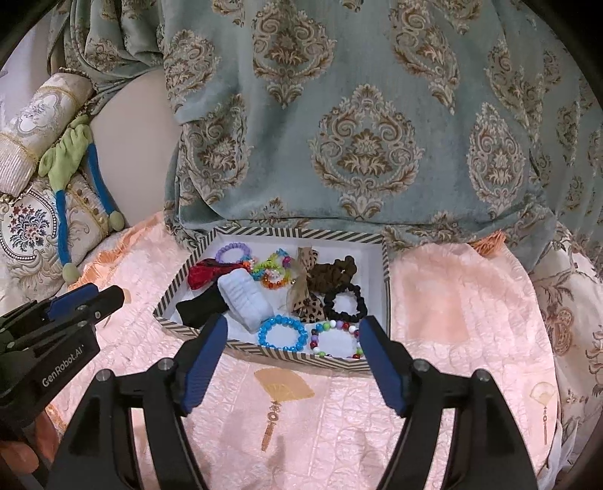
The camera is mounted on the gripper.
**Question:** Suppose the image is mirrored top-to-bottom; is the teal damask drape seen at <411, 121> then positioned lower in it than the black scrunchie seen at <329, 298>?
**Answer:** Yes

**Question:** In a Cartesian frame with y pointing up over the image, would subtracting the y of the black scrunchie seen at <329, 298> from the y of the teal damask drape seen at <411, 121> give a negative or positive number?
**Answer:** Positive

